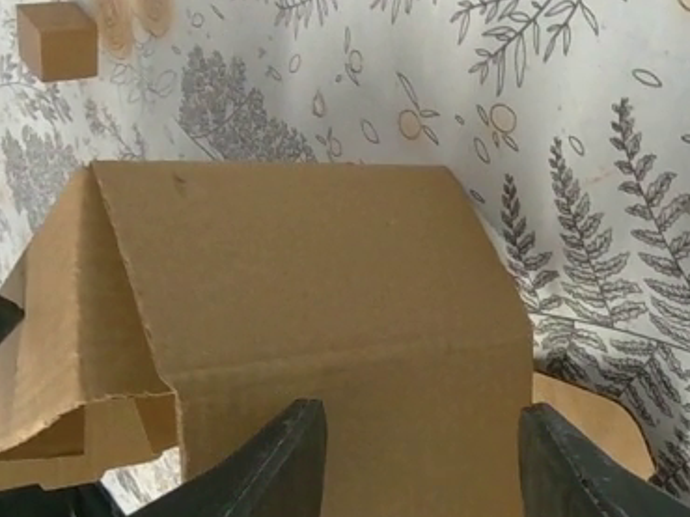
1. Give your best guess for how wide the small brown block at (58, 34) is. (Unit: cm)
3.1
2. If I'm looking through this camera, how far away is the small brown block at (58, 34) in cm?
33.6
